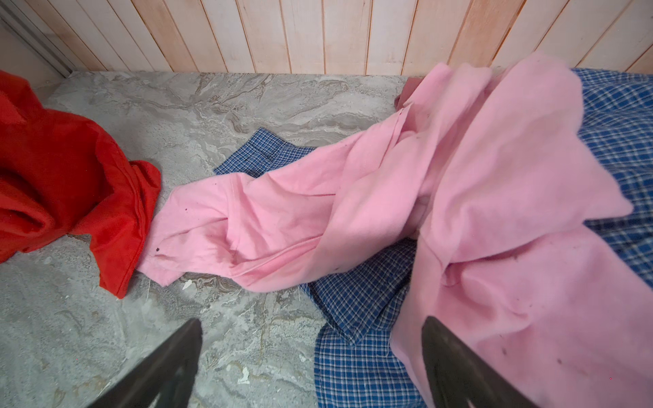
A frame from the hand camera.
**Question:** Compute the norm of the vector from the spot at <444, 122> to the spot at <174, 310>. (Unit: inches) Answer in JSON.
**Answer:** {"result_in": 12.7}

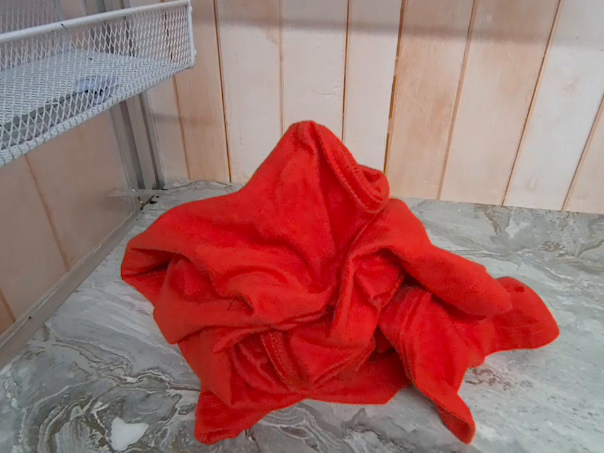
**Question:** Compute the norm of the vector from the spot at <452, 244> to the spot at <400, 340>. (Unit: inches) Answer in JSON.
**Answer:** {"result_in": 7.9}

